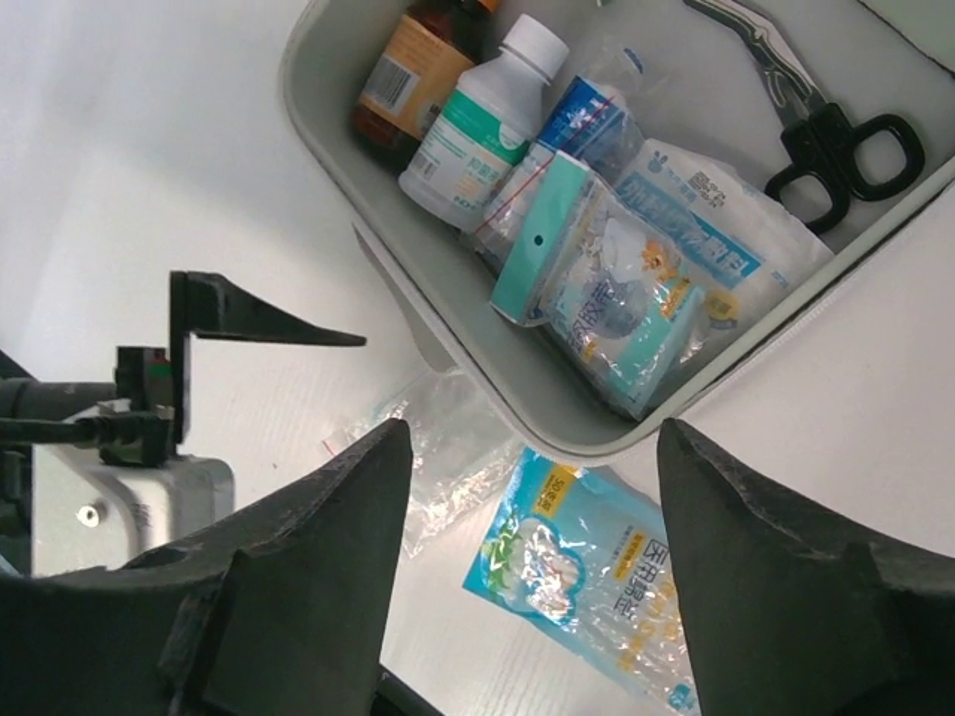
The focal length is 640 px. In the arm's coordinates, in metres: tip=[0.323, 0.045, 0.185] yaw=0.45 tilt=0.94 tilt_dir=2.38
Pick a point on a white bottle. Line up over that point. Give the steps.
White bottle: at (485, 127)
Going straight down, the gripper lands at: (672, 388)
Gap right in the picture ≈ -0.086 m
Gap up in the picture ≈ 0.119 m
Picture right, in the arm's axes = (cos(yaw), sin(yaw)) = (cos(0.45), sin(0.45)) = (0.900, 0.435)
Picture up, in the arm's axes = (-sin(yaw), cos(yaw)) = (-0.435, 0.900)
Move = gap right · picture right + gap up · picture up = -0.086 · (0.900, 0.435) + 0.119 · (-0.435, 0.900) = (-0.129, 0.070) m
New position = tip + move = (0.323, 0.045) + (-0.129, 0.070) = (0.194, 0.115) m
Distance to move = √((-0.129)² + 0.070²) = 0.147 m
Already lined up (within 0.02 m)? 0.147 ≥ 0.02, so no
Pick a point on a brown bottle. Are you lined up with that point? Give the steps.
Brown bottle: at (431, 52)
Going straight down, the gripper lands at: (672, 388)
Gap right in the picture ≈ -0.115 m
Gap up in the picture ≈ 0.159 m
Picture right, in the arm's axes = (cos(yaw), sin(yaw)) = (cos(0.45), sin(0.45)) = (0.900, 0.435)
Picture up, in the arm's axes = (-sin(yaw), cos(yaw)) = (-0.435, 0.900)
Move = gap right · picture right + gap up · picture up = -0.115 · (0.900, 0.435) + 0.159 · (-0.435, 0.900) = (-0.173, 0.093) m
New position = tip + move = (0.323, 0.045) + (-0.173, 0.093) = (0.150, 0.138) m
Distance to move = √((-0.173)² + 0.093²) = 0.196 m
Lined up (within 0.02 m)? 0.196 ≥ 0.02, so no
